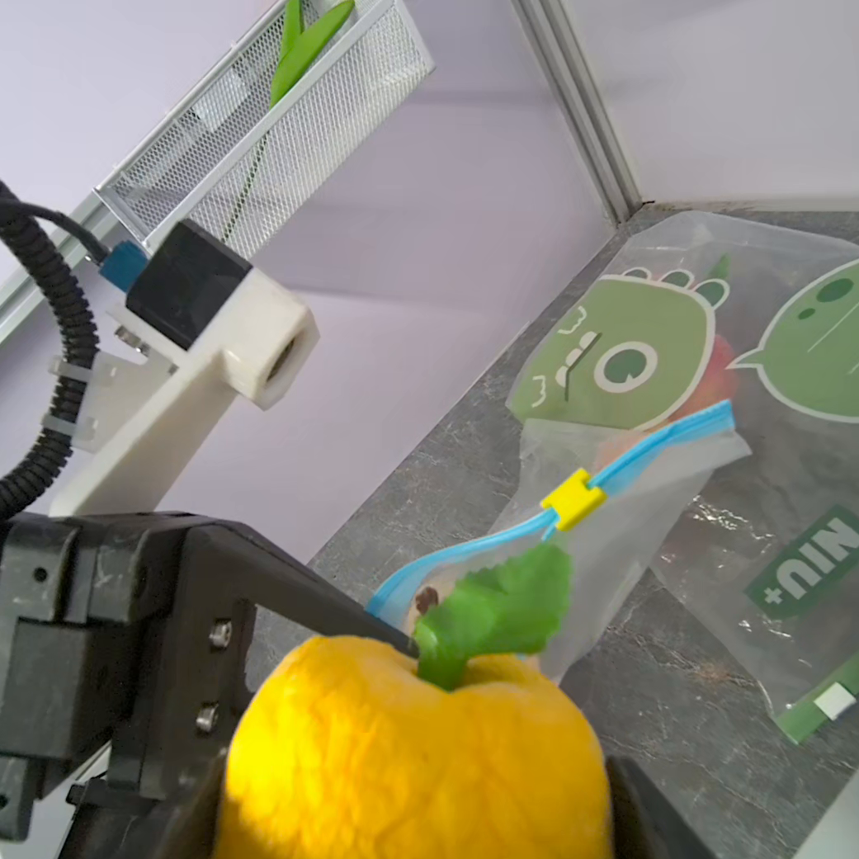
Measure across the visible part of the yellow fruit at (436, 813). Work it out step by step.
Physical span ~ 5.8 cm
Edges: (220, 813), (609, 813)
Span in the image = 609 - 220 = 389 px
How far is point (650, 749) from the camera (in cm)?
32.3
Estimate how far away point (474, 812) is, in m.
0.076
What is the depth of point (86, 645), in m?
0.126
